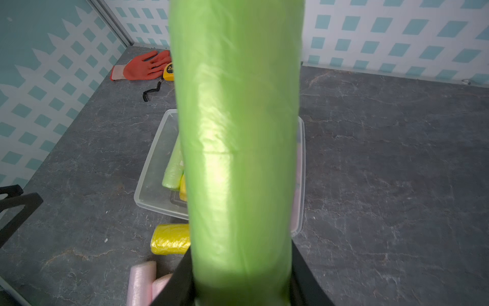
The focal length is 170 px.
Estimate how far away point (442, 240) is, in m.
0.290
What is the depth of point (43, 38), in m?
0.502
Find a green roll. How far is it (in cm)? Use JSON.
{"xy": [236, 42], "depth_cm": 4.8}
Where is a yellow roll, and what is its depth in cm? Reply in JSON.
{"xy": [170, 240], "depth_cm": 31.8}
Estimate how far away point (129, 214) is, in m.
0.402
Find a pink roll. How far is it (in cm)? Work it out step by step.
Pixel: (143, 272)
Opposite edges: (129, 282), (152, 285)
Size in the image = √((152 − 129)² + (285 − 282)²) = 23 px
True size ≈ 4.0 cm
Depth = focal length × true size / size in the image = 170 × 4.0 / 23 = 29.6 cm
